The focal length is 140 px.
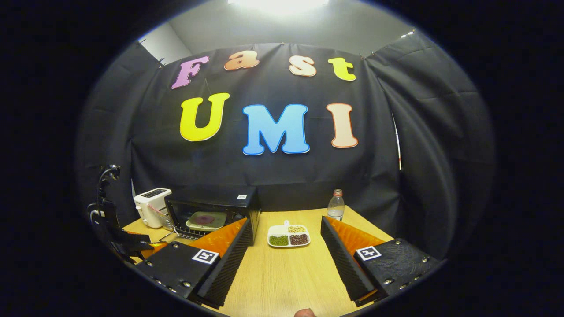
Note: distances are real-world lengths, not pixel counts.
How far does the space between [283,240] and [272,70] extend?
37.36 inches

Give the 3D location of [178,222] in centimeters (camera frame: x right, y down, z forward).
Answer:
(-41.5, 27.4, 38.7)

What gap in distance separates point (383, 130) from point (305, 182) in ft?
1.994

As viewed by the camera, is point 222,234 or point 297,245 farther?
point 297,245

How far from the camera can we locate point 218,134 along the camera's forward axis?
2.111 feet

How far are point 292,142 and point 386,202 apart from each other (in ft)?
2.447

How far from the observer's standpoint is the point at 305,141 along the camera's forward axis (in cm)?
66.7

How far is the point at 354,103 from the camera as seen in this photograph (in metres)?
0.684

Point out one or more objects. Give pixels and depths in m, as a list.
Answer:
- oven (246, 204): 0.402 m

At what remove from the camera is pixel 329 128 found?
0.676 metres

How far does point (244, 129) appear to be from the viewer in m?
0.649

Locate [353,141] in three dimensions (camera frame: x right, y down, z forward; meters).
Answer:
(0.375, -0.124, 0.686)

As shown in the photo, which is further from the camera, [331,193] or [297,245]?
[331,193]

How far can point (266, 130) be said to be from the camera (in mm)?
651

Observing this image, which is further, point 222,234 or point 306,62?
point 306,62

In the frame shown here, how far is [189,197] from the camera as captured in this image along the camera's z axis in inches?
16.25

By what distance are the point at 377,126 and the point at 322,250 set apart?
2.599 ft

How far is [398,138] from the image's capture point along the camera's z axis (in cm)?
66.2
